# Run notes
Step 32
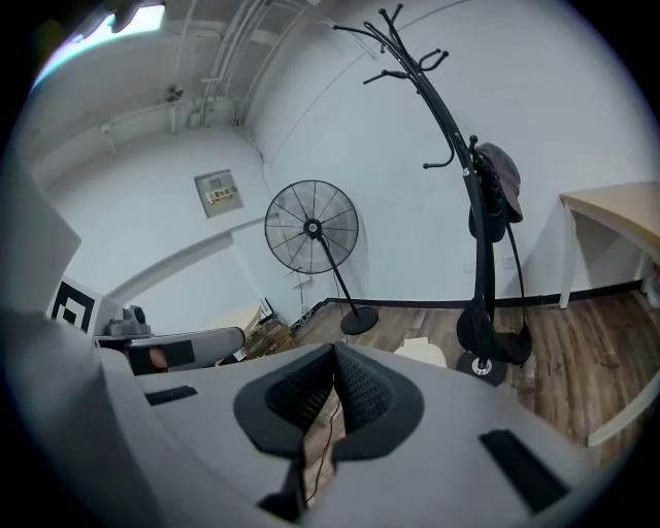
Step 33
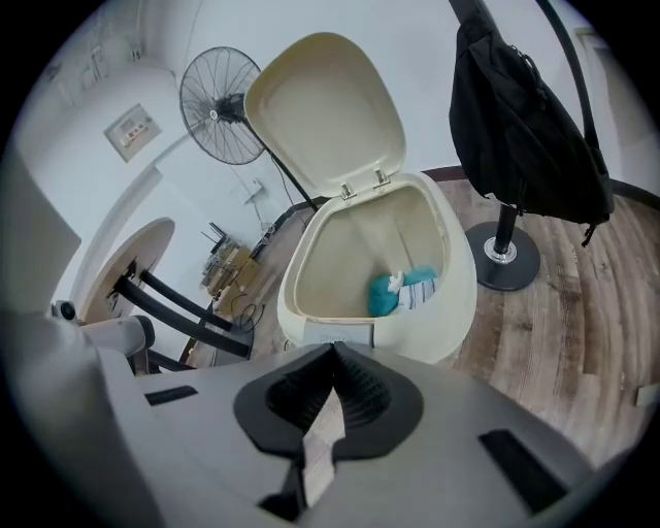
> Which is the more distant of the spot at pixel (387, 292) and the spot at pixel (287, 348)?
the spot at pixel (287, 348)
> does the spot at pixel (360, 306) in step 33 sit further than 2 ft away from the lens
no
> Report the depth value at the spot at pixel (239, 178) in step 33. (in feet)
approx. 4.8 ft
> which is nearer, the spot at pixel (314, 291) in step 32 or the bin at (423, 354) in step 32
the bin at (423, 354) in step 32
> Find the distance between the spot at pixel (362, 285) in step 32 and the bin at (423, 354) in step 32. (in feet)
approx. 4.2 ft
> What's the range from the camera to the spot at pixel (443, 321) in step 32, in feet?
approx. 3.6 ft
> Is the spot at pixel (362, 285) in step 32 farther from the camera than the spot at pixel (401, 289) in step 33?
yes
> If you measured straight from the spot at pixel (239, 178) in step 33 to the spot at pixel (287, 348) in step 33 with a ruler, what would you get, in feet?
approx. 5.9 ft
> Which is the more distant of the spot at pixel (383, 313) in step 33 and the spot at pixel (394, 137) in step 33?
the spot at pixel (383, 313) in step 33
